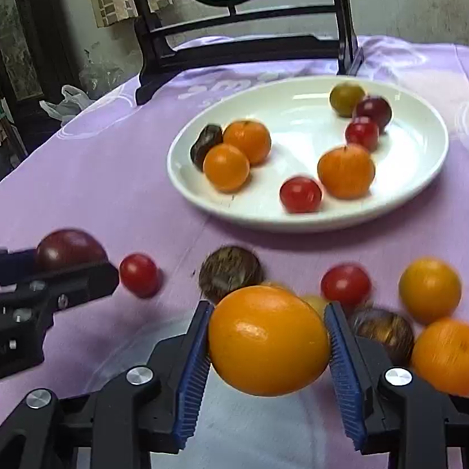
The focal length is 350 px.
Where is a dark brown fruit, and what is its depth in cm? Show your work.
Pixel: (229, 270)
Endpoints: (199, 284), (257, 257)
Size in pixels = sqrt((257 - 199)^2 + (284 - 257)^2) = 64 px
Physical size ≈ 4.2 cm
Depth = focal length * physical size / size in pixels = 350 * 4.2 / 64 = 23.0 cm
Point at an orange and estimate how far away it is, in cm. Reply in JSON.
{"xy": [269, 346], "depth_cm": 9.4}
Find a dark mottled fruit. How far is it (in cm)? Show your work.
Pixel: (210, 137)
Endpoints: (193, 162), (219, 126)
Size in pixels = sqrt((219 - 193)^2 + (162 - 126)^2) = 44 px
Physical size ≈ 4.0 cm
Depth = focal length * physical size / size in pixels = 350 * 4.0 / 44 = 31.8 cm
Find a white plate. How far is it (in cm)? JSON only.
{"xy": [295, 109], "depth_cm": 39.2}
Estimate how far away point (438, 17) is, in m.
0.836
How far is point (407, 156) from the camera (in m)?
0.293
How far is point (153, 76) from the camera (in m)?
0.564
